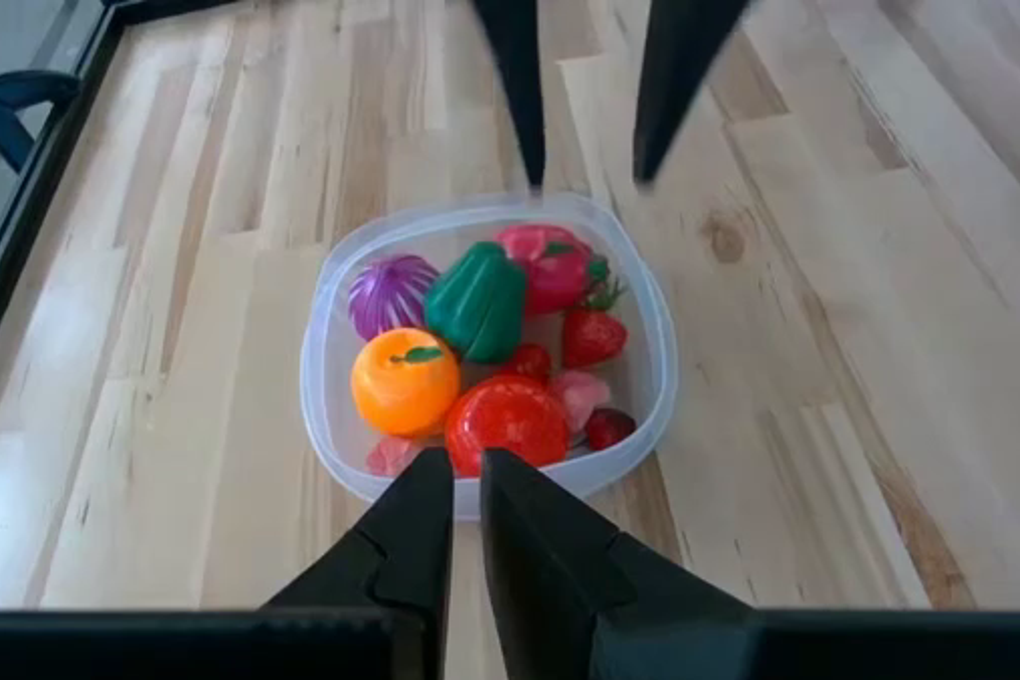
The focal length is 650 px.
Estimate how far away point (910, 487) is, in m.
0.278
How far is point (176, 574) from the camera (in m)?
0.321
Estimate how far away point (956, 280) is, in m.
0.329
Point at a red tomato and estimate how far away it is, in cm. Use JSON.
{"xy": [507, 415], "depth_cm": 28.2}
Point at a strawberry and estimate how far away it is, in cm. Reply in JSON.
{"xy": [610, 423], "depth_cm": 29.5}
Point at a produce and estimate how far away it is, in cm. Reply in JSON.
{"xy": [477, 290], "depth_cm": 30.5}
